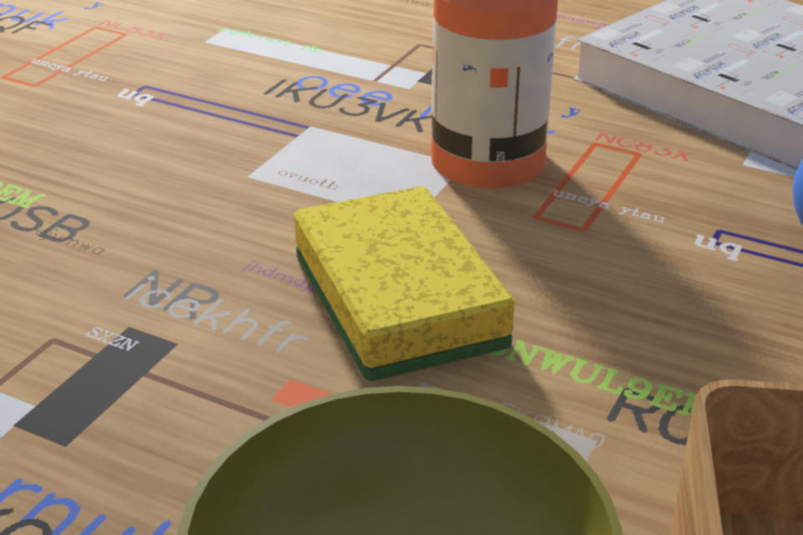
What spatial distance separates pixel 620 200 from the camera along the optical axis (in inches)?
23.10

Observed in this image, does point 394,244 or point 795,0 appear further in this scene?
point 795,0

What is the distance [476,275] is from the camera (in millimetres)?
489

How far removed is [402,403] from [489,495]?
0.043 metres

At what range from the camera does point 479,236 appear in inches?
22.01

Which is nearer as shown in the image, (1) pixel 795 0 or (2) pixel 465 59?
(2) pixel 465 59

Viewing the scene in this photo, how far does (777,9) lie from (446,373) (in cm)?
38.0

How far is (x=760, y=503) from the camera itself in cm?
40.3

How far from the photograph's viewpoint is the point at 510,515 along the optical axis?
39.5 centimetres

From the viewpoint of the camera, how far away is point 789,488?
39.8 centimetres

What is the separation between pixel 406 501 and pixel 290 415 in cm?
5.0

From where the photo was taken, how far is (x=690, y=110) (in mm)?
648

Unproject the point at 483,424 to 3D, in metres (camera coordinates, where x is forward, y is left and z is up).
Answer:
(0.404, -0.028, -0.053)

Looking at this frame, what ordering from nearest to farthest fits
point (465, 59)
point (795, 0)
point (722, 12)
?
point (465, 59), point (722, 12), point (795, 0)

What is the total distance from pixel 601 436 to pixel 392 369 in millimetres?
86

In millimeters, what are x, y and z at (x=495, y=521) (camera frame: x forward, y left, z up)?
(397, -31, -85)

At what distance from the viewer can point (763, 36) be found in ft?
2.260

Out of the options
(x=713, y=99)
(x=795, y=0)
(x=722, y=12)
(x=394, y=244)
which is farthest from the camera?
(x=795, y=0)

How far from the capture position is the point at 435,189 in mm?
595

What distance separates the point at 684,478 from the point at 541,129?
0.832ft

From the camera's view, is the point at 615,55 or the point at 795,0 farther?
the point at 795,0

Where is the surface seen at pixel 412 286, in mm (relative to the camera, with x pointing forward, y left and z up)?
(483, -5, -8)

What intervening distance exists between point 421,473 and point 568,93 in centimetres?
33.6
